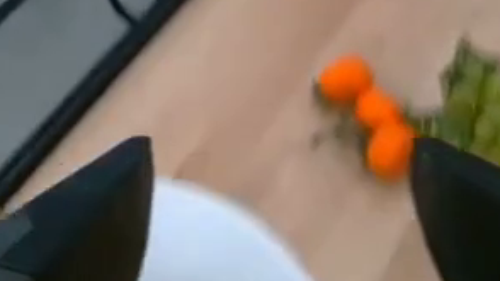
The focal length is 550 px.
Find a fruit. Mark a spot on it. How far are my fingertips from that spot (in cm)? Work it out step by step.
Where the fingertips would meet: at (281, 164), depth ≈ 11.0 cm
Fruit: at (346, 80), depth ≈ 47.2 cm
Ahead = object depth - fingertip depth = 47.2 - 11.0 = 36.2 cm
Right of the fingertips ≈ 8.9 cm
Down from the fingertips ≈ -0.8 cm
Distance = sqrt(ahead^2 + right^2 + down^2) = sqrt(36.2^2 + 8.9^2 + (-0.8)^2) = 37.3 cm
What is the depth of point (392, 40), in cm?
52.9
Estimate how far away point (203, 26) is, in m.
0.575
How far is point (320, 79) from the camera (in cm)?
48.9
